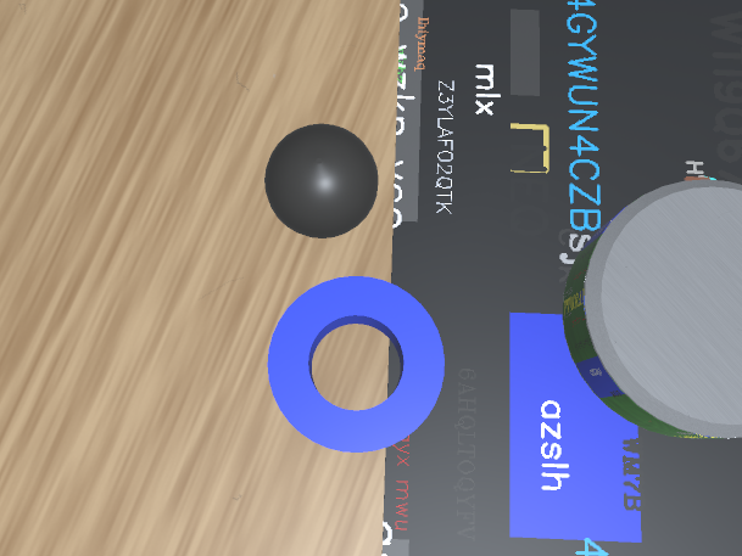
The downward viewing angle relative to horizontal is 78°.
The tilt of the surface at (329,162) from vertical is 81°.
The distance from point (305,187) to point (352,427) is 80 millimeters.
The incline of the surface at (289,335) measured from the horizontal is 0°.
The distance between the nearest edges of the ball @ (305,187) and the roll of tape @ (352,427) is 15 millimeters.
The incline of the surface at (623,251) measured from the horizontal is 0°.
